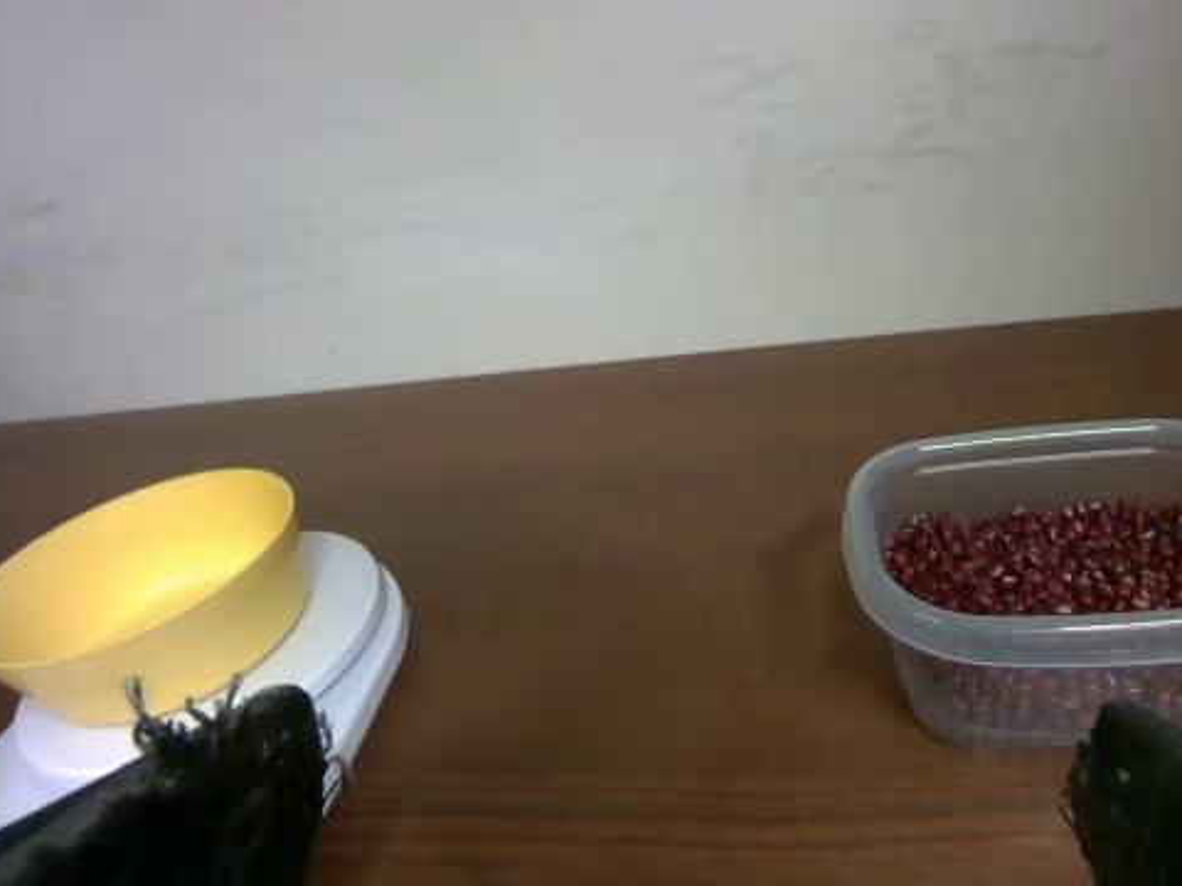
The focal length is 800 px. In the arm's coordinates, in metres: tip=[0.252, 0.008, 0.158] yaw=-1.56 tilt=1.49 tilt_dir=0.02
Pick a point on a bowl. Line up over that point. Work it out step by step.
Bowl: pixel (156, 591)
Spot straight below the gripper: below the picture
Gap right in the picture: about -0.267 m
Gap up in the picture: about 0.210 m
Picture right, in the arm's axes = (cos(yaw), sin(yaw)) = (cos(-1.56), sin(-1.56)) = (0.011, -1.000)
Picture up, in the arm's axes = (-sin(yaw), cos(yaw)) = (1.000, 0.011)
Move = gap right * picture right + gap up * picture up = -0.267 * (0.011, -1.000) + 0.210 * (1.000, 0.011) = (0.207, 0.269) m
New position = tip + move = (0.252, 0.008) + (0.207, 0.269) = (0.459, 0.277) m
Length of the move = sqrt(0.207^2 + 0.269^2) = 0.339 m
Already lined up (within 0.02 m)? 0.339 >= 0.02, so no
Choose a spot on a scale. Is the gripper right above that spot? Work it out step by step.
Scale: pixel (336, 655)
Spot straight below the gripper: below the picture
Gap right in the picture: about -0.169 m
Gap up in the picture: about 0.171 m
Picture right, in the arm's axes = (cos(yaw), sin(yaw)) = (cos(-1.56), sin(-1.56)) = (0.011, -1.000)
Picture up, in the arm's axes = (-sin(yaw), cos(yaw)) = (1.000, 0.011)
Move = gap right * picture right + gap up * picture up = -0.169 * (0.011, -1.000) + 0.171 * (1.000, 0.011) = (0.169, 0.171) m
New position = tip + move = (0.252, 0.008) + (0.169, 0.171) = (0.421, 0.179) m
Length of the move = sqrt(0.169^2 + 0.171^2) = 0.240 m
Lined up (within 0.02 m)? 0.240 >= 0.02, so no
